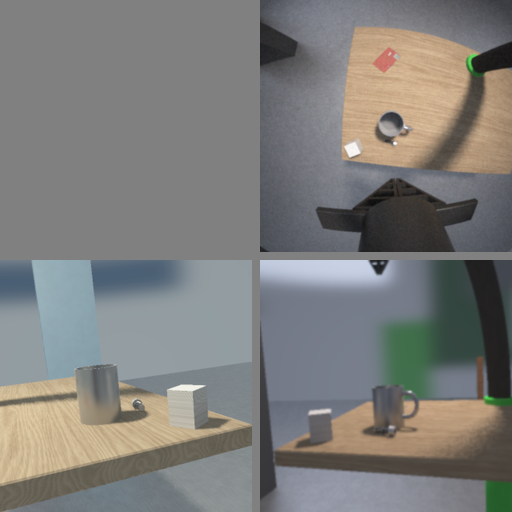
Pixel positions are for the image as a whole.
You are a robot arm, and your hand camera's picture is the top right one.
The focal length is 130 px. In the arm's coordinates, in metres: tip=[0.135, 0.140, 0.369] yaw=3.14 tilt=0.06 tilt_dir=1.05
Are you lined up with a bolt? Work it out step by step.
Bolt: at (391, 142)
Spot straight below the gripper: (390, 131)
Offset right in the picture ≈ 0.002 m
Offset up in the picture ≈ -0.034 m
Picture right, in the arm's axes = (cos(yaw), sin(yaw)) = (cos(3.14), sin(3.14)) = (-1.000, 0.002)
Picture up, in the arm's axes = (-sin(yaw), cos(yaw)) = (-0.002, -1.000)
Move = offset right × picture right + offset up × picture up = 0.002 × (-1.000, 0.002) + (-0.034) × (-0.002, -1.000) = (-0.002, 0.034) m
New position = tip + move = (0.135, 0.140) + (-0.002, 0.034) = (0.133, 0.174) m
Distance to move = √((-0.002)² + 0.034²) = 0.034 m
Lined up (within 0.02 m)? 0.034 ≥ 0.02, so no
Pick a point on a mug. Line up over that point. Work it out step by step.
Mug: at (392, 123)
Spot straight below the gripper: (390, 131)
Offset right in the picture ≈ 0.008 m
Offset up in the picture ≈ 0.027 m
Picture right, in the arm's axes = (cos(yaw), sin(yaw)) = (cos(3.14), sin(3.14)) = (-1.000, 0.002)
Picture up, in the arm's axes = (-sin(yaw), cos(yaw)) = (-0.002, -1.000)
Move = offset right × picture right + offset up × picture up = 0.008 × (-1.000, 0.002) + 0.027 × (-0.002, -1.000) = (-0.008, -0.027) m
New position = tip + move = (0.135, 0.140) + (-0.008, -0.027) = (0.127, 0.113) m
Distance to move = √((-0.008)² + (-0.027)²) = 0.028 m
Lined up before the move (within 0.02 m)? 0.028 ≥ 0.02, so no
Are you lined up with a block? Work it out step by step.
Block: at (353, 148)
Spot straight below the gripper: (390, 131)
Offset right in the picture ≈ -0.119 m
Offset up in the picture ≈ -0.038 m
Picture right, in the arm's axes = (cos(yaw), sin(yaw)) = (cos(3.14), sin(3.14)) = (-1.000, 0.002)
Picture up, in the arm's axes = (-sin(yaw), cos(yaw)) = (-0.002, -1.000)
Move = offset right × picture right + offset up × picture up = -0.119 × (-1.000, 0.002) + (-0.038) × (-0.002, -1.000) = (0.119, 0.038) m
New position = tip + move = (0.135, 0.140) + (0.119, 0.038) = (0.254, 0.178) m
Distance to move = √(0.119² + 0.038²) = 0.125 m
Lined up (within 0.02 m)? 0.125 ≥ 0.02, so no
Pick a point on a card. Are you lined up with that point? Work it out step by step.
Card: at (386, 59)
Spot straight below the gripper: (390, 131)
Offset right in the picture ≈ -0.003 m
Offset up in the picture ≈ 0.248 m
Picture right, in the arm's axes = (cos(yaw), sin(yaw)) = (cos(3.14), sin(3.14)) = (-1.000, 0.002)
Picture up, in the arm's axes = (-sin(yaw), cos(yaw)) = (-0.002, -1.000)
Move = offset right × picture right + offset up × picture up = -0.003 × (-1.000, 0.002) + 0.248 × (-0.002, -1.000) = (0.003, -0.248) m
New position = tip + move = (0.135, 0.140) + (0.003, -0.248) = (0.138, -0.108) m
Distance to move = √(0.003² + (-0.248)²) = 0.248 m
Lined up (within 0.02 m)? 0.248 ≥ 0.02, so no
